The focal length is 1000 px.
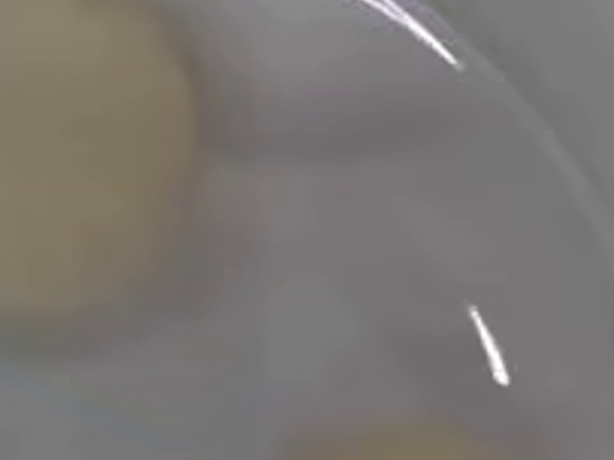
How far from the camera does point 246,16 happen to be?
25.5 centimetres

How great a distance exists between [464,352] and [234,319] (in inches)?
2.43

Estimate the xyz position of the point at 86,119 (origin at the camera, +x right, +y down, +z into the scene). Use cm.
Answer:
(-5.1, -2.5, 24.3)

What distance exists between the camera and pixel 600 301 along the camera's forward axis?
268 millimetres

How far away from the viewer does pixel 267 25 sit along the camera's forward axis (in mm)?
256

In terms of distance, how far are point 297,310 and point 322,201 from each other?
0.03m

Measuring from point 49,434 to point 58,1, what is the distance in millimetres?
101

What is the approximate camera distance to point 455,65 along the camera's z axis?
0.870 feet

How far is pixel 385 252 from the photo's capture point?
260mm

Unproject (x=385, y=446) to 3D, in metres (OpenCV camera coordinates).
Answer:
(0.020, 0.056, 0.253)

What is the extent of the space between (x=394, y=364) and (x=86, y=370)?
7.8 cm

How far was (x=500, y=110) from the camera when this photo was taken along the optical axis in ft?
0.87

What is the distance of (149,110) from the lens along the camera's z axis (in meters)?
0.25

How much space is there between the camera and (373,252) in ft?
0.85

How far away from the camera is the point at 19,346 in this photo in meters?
0.24

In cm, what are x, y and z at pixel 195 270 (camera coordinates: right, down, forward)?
(-2.7, 1.1, 24.8)

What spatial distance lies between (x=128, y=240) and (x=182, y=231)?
0.01 metres
